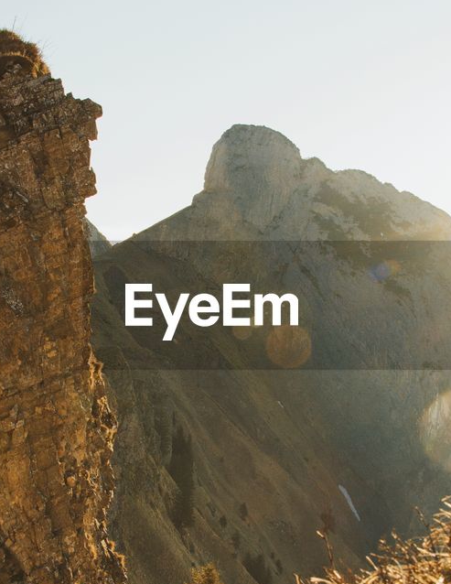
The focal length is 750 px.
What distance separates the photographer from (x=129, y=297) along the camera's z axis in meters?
72.0

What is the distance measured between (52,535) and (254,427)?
190ft

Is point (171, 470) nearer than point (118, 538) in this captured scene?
No

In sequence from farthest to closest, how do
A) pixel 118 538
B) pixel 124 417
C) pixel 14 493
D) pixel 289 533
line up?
pixel 289 533
pixel 124 417
pixel 118 538
pixel 14 493

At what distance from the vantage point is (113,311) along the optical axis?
6476 centimetres

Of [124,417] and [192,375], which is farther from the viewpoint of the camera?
[192,375]

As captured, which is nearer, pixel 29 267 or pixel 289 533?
pixel 29 267

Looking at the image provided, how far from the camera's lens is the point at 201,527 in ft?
166

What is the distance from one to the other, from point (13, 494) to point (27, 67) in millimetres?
9641

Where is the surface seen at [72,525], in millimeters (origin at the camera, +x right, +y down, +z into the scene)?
(-3474, 5310, 16939)

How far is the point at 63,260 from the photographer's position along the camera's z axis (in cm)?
1743

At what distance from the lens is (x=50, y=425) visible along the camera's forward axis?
666 inches

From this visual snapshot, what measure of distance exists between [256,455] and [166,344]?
13516 mm

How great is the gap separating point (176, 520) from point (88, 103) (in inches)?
1424

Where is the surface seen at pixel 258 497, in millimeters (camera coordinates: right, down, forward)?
(2767, 17427, 63457)

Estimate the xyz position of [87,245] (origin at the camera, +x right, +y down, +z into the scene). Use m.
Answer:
(-3.42, -1.14, 18.58)

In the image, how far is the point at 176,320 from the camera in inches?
2974

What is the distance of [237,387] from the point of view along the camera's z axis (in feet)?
250

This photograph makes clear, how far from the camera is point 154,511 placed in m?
44.6

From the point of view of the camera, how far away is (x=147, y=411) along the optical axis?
54739 mm

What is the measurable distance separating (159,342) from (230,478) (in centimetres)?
1586

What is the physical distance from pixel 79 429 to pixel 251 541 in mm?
41829

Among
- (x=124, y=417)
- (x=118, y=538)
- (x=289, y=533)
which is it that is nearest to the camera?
(x=118, y=538)
